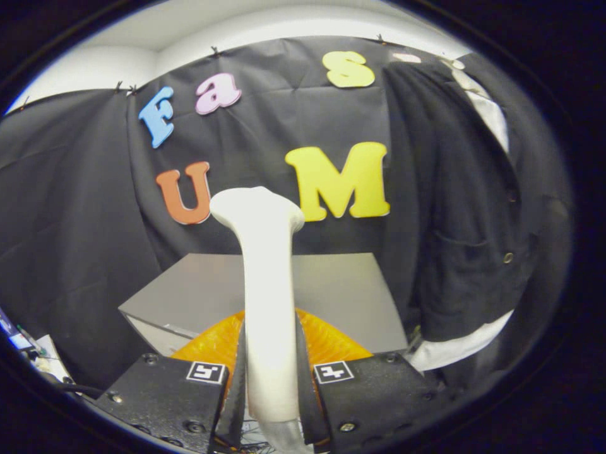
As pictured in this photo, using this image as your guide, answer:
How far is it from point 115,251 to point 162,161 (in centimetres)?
54.8

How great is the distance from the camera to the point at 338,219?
733mm

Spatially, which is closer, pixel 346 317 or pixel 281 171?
pixel 346 317

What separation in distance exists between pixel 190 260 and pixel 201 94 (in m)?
0.794

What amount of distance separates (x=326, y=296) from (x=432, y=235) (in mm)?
220

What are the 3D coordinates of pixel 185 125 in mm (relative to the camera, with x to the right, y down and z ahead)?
(-495, -522, 672)

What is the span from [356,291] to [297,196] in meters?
0.474

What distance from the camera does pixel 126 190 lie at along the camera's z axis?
0.708 meters

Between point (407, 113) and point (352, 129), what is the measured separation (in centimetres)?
43.6

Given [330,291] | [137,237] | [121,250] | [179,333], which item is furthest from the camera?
[137,237]

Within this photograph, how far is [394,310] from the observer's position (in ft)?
0.943

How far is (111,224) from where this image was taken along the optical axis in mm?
619

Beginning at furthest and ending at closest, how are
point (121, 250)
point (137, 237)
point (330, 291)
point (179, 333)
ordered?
1. point (137, 237)
2. point (121, 250)
3. point (330, 291)
4. point (179, 333)

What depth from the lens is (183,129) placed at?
679 millimetres

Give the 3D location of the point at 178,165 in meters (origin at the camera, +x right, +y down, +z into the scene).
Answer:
(-0.540, -0.321, 0.738)

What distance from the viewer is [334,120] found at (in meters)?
0.625

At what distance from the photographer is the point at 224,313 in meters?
0.293

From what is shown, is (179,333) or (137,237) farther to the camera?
(137,237)

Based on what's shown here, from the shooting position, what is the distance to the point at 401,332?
23.3 cm

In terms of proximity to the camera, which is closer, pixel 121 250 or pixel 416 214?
pixel 416 214

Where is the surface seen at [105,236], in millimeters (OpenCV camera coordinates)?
(-878, 42, 579)

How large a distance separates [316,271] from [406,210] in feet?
0.809

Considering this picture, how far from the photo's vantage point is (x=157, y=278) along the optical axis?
0.400m
